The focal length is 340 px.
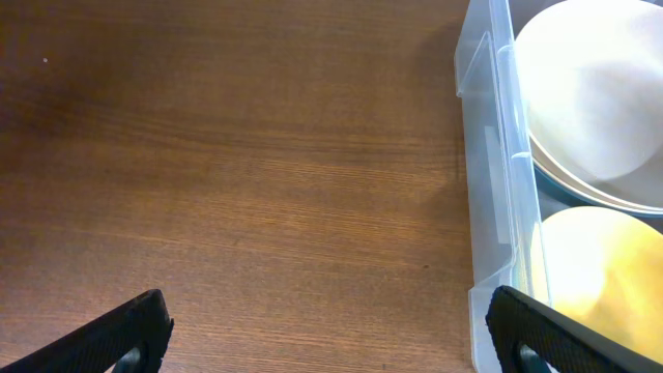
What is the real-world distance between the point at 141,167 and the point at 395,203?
263mm

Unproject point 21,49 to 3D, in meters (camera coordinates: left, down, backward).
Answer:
(0.388, -0.172, -0.415)

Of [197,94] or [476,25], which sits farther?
[197,94]

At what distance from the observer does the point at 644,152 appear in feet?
1.024

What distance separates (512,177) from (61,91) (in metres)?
0.476

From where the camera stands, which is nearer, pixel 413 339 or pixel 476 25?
pixel 413 339

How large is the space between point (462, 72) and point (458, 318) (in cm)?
24.9

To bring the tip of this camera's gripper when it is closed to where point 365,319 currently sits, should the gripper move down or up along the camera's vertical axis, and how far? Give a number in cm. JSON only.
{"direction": "down", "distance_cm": 8.0}

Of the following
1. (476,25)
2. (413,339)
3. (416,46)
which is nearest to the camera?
(413,339)

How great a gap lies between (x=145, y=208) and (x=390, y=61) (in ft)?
1.013

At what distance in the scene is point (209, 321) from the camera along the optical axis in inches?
11.44

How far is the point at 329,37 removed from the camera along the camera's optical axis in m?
0.408

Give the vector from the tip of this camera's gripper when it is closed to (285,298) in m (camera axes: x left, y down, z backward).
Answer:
(0.041, 0.064, -0.201)

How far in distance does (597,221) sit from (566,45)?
7.01 inches

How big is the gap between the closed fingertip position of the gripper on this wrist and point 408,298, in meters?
0.219

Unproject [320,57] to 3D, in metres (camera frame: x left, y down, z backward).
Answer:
(0.014, -0.153, -0.396)

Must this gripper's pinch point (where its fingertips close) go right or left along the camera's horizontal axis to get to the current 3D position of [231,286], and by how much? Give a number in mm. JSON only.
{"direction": "left", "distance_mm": 90}

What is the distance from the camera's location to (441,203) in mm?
325

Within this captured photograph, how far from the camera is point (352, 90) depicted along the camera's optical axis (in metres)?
0.377

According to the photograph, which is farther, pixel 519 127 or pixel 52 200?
pixel 52 200

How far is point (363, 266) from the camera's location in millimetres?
305

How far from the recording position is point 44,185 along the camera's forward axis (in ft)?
1.128

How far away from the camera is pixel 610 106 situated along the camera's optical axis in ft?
1.066

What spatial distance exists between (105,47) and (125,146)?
153 millimetres

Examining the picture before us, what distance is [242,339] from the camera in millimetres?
285

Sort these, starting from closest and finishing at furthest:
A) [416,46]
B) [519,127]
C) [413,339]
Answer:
[519,127]
[413,339]
[416,46]

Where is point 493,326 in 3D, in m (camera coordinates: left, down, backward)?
(-0.045, 0.039, -0.094)
